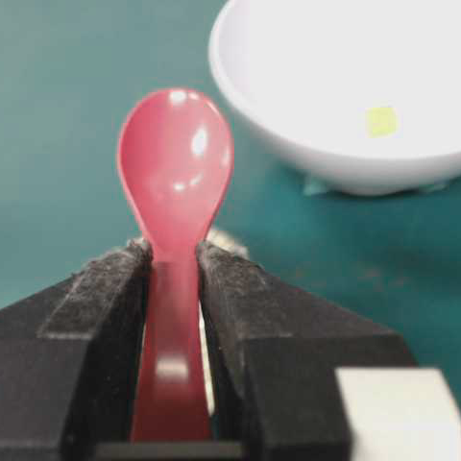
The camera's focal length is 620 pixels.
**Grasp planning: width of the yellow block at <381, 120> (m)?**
Looks like 0.013 m.

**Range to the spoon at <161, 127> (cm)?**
Looks like 18.4 cm.

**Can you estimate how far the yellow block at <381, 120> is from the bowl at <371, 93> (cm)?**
My estimate is 6.2 cm.

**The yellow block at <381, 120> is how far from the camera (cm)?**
28.8 cm from the camera.

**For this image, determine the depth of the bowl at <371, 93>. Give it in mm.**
Close to 344 mm.

